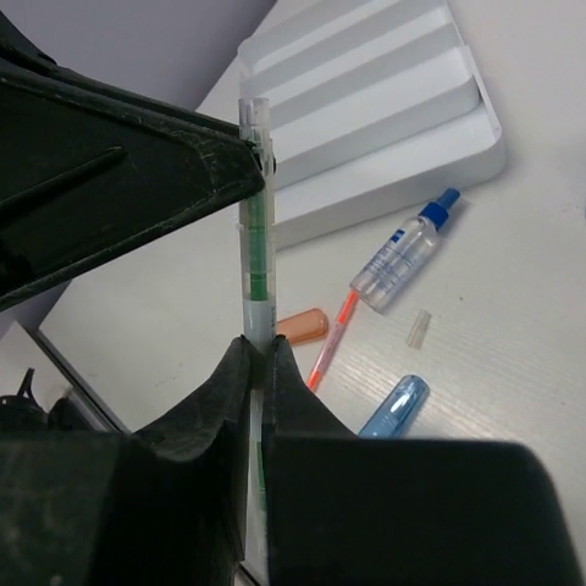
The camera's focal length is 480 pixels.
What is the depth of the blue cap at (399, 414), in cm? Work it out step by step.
Physical size ≈ 2.7 cm
Endpoints: (384, 402), (411, 424)
Size in the image = √((411 − 384)² + (424 − 402)²) = 35 px
Distance from the camera = focal length × physical size / size in the image = 480 × 2.7 / 35 = 37.0 cm
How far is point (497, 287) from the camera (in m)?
0.390
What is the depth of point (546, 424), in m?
0.332
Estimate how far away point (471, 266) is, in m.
0.408
